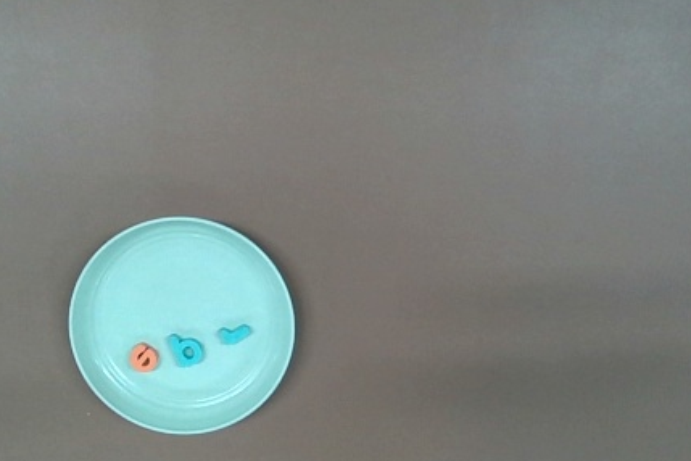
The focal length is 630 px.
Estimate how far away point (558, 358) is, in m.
0.578
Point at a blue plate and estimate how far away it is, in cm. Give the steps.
Position in the image: (181, 318)
Edge pixels: (70, 325), (293, 325)
Apparent size = 293 - 70 = 223 px
True size: about 19.8 cm
Distance = focal length * true size / apparent size = 630 * 19.8 / 223 = 55.9 cm
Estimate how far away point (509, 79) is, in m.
0.531
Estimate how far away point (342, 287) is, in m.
0.566
